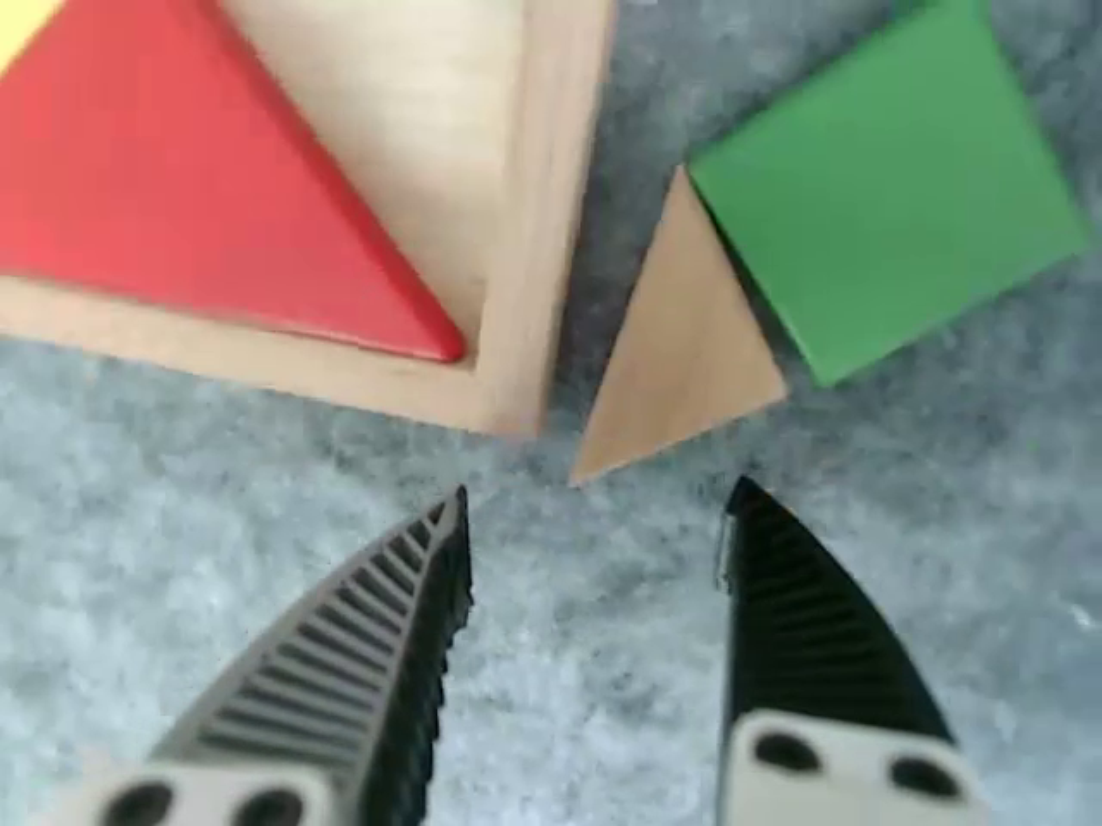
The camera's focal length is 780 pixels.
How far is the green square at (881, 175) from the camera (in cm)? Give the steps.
Real size ≈ 3.6 cm
Endpoints: (826, 73), (955, 314)
Size in pixels = √((955 − 826)² + (314 − 73)²) = 273 px
Distance = focal length × real size / size in pixels = 780 × 3.6 / 273 = 10.3 cm
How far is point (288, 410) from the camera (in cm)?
13.5
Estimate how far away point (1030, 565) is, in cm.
12.7
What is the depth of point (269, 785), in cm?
7.1
